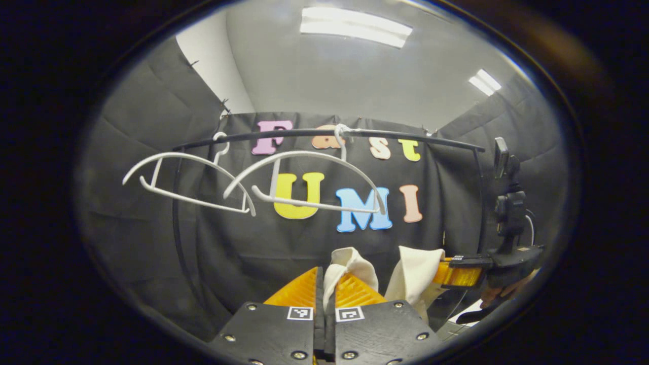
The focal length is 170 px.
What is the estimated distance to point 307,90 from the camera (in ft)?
6.91

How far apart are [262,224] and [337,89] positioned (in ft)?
7.43

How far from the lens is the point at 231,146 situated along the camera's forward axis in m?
1.01

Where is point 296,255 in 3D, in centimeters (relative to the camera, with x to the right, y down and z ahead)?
(-15.9, 47.1, 85.2)

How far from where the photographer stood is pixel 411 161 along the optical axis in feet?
3.98

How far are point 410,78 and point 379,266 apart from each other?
244.3 cm

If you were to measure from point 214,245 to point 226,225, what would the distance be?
16.8cm

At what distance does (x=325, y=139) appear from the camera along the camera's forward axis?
1.17 meters

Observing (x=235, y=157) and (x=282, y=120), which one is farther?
(x=282, y=120)

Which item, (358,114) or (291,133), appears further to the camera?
(358,114)

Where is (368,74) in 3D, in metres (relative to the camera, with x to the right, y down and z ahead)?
(0.593, -1.675, 1.647)

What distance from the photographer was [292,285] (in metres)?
0.10

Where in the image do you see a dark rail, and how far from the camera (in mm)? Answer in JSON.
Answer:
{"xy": [405, 136], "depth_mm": 338}

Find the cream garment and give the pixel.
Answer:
(350, 263)

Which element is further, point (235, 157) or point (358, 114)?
point (358, 114)

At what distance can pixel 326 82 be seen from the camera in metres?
1.92

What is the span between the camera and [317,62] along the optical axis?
5.059ft

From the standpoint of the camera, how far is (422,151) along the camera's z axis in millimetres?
1233

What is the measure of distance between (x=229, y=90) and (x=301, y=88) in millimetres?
1089
